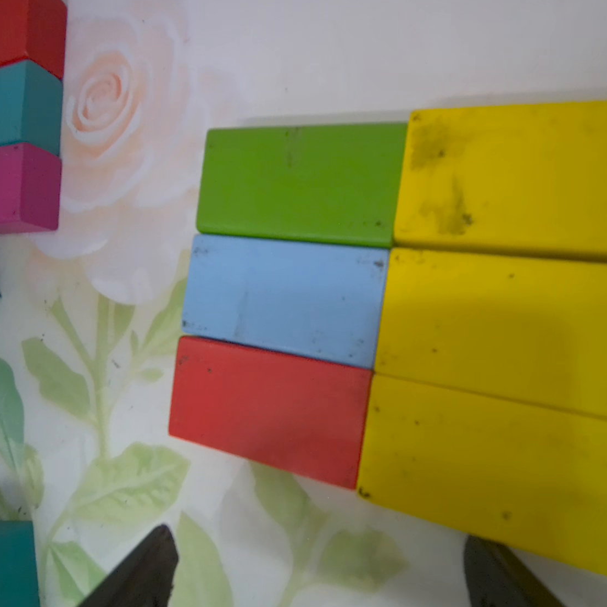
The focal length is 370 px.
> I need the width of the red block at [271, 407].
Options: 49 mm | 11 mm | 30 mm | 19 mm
30 mm
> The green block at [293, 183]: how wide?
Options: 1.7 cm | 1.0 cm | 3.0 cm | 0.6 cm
3.0 cm
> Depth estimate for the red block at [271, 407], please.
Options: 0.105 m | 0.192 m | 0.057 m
0.105 m
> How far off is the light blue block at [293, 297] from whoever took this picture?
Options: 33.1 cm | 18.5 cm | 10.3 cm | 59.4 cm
10.3 cm
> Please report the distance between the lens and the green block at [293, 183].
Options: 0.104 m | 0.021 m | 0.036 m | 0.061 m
0.104 m
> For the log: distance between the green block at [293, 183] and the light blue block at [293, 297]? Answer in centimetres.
3.0 cm
